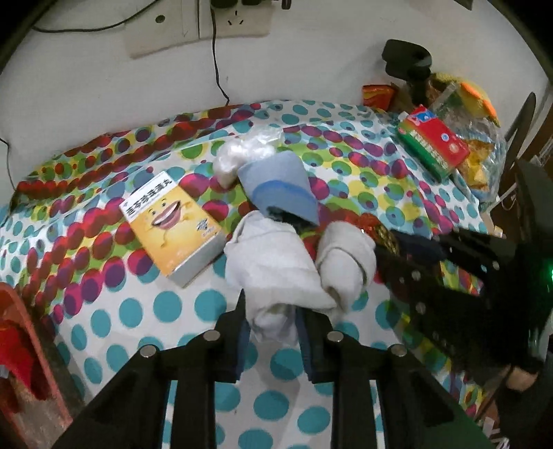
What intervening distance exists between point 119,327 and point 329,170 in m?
0.249

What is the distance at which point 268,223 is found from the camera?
0.130 meters

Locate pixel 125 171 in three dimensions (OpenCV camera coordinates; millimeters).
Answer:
(-172, -79, 195)

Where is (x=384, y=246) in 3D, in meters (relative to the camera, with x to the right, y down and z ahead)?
(0.089, 0.006, 0.153)

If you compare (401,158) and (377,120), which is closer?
(401,158)

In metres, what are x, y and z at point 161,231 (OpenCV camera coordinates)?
(-0.077, -0.005, 0.133)

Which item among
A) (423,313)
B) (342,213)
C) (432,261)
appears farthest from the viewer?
(342,213)

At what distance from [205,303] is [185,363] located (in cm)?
8.4

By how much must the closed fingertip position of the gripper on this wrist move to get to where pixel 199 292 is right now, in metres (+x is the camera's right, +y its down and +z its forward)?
(-0.054, 0.004, 0.015)

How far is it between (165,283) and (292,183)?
0.124 meters

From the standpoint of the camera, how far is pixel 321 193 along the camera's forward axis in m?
0.198

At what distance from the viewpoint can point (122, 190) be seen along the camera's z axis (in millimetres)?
176

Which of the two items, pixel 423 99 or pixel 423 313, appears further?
pixel 423 99

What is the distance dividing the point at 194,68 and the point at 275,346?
1.006 ft

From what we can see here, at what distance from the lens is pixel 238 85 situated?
23.2 centimetres

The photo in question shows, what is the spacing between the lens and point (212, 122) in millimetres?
238

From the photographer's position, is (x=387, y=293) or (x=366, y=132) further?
(x=366, y=132)

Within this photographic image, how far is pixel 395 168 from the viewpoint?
21.6 centimetres

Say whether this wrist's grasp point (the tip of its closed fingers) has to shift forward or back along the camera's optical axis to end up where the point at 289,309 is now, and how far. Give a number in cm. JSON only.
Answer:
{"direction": "back", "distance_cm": 2.6}

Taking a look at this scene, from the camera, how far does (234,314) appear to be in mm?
94

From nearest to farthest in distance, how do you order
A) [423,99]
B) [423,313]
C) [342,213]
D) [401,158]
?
[423,313], [342,213], [401,158], [423,99]

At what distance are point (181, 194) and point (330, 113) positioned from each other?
0.854ft

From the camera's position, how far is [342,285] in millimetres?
112

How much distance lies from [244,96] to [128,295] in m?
0.282

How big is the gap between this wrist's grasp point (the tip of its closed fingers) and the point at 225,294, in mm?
38

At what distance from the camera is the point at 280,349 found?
131 mm

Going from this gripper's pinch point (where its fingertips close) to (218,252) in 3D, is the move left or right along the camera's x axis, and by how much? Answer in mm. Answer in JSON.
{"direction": "left", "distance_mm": 40}
